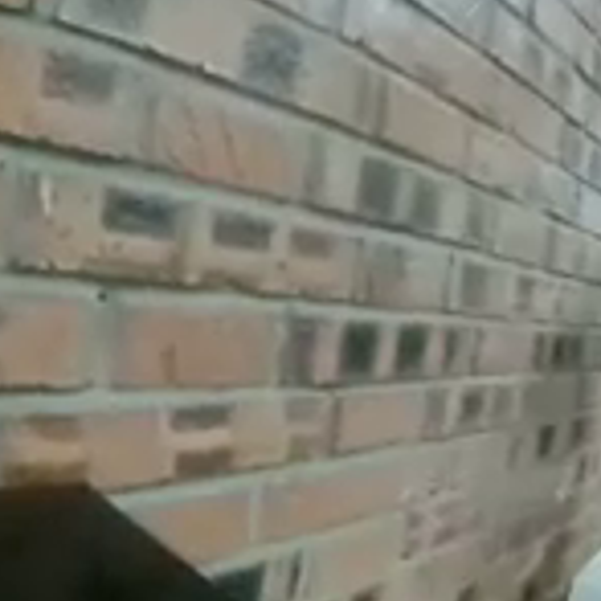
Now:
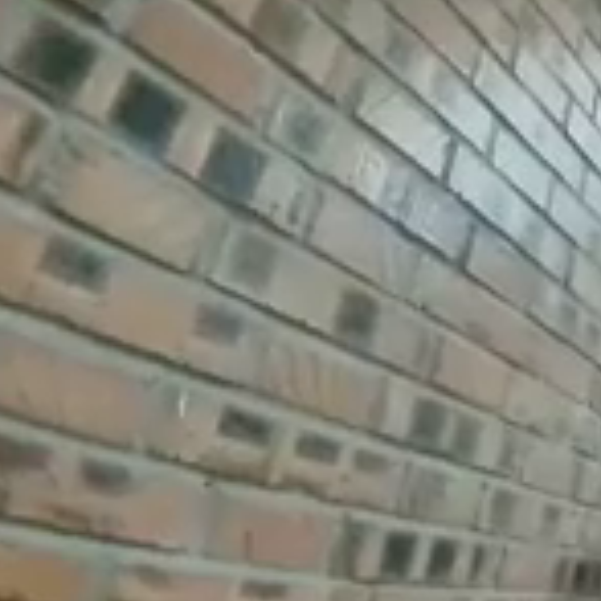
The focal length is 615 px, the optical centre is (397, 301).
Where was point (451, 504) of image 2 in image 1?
[416, 285]
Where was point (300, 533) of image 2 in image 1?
[235, 340]
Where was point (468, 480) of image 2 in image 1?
[432, 254]
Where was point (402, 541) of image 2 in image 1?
[362, 334]
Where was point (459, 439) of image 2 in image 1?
[418, 206]
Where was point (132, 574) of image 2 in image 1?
[26, 427]
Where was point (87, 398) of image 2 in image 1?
out of view
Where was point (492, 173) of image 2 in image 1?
out of view
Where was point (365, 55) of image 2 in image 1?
out of view
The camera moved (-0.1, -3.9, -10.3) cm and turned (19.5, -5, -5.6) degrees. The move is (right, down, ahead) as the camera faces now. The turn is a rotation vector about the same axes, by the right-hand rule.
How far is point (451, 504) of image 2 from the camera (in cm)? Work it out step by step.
In image 1: (416, 285)
Lens distortion: too large to triangulate
Estimated depth ~ 59.6 cm
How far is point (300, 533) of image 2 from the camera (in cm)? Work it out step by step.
In image 1: (235, 340)
Lens distortion: too large to triangulate
Estimated depth ~ 46.8 cm
